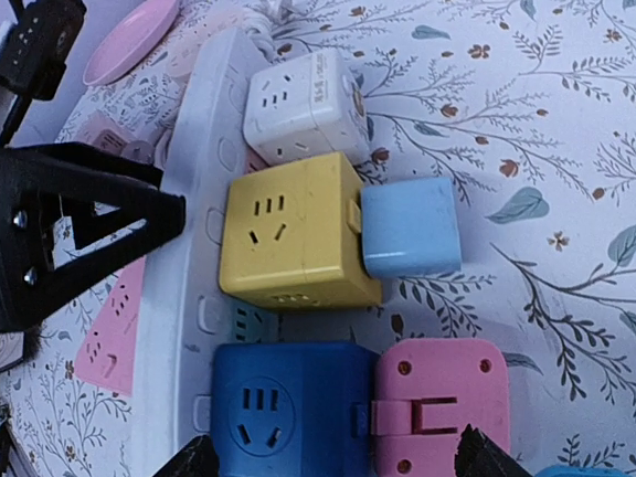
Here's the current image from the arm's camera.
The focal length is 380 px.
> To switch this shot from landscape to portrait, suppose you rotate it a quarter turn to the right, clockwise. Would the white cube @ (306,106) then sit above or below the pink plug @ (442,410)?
above
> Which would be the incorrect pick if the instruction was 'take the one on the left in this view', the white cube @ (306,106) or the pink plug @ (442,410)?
the pink plug
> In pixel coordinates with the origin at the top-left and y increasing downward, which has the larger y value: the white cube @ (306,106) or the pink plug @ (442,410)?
the pink plug
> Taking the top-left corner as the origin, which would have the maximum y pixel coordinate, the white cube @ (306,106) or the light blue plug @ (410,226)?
the light blue plug
